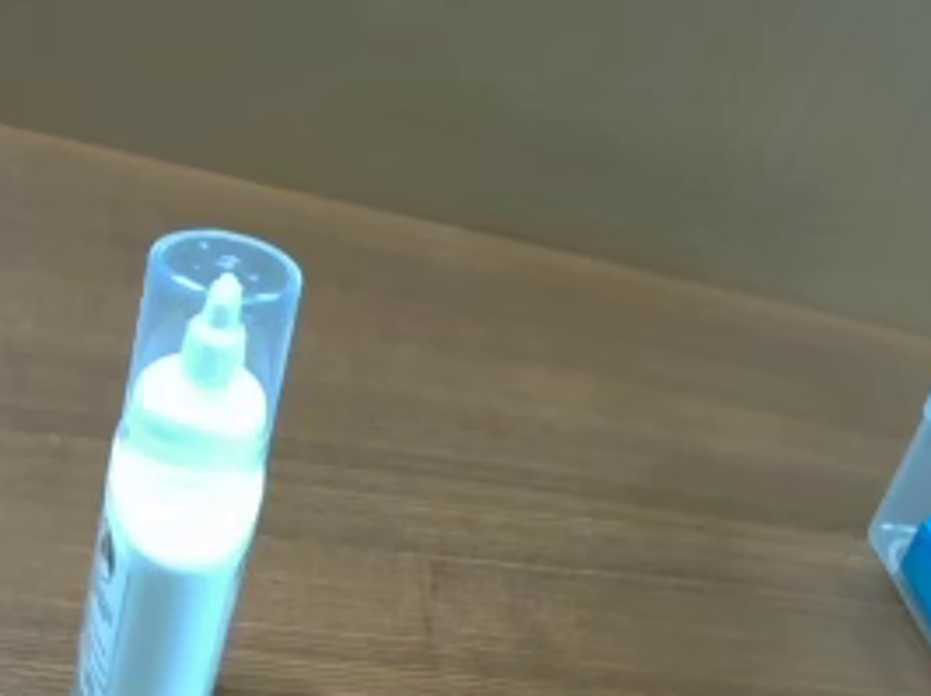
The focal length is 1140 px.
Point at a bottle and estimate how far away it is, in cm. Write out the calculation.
Pixel: (183, 501)
Opposite edges: (102, 523), (246, 550)
Span in pixels = √((246 - 102)² + (550 - 523)²) = 147 px
True span ≈ 2.8 cm
Depth = focal length · true span / span in pixels = 1140 · 2.8 / 147 = 21.7 cm
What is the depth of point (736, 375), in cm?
58.0
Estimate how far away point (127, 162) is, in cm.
56.3
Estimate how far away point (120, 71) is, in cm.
55.0
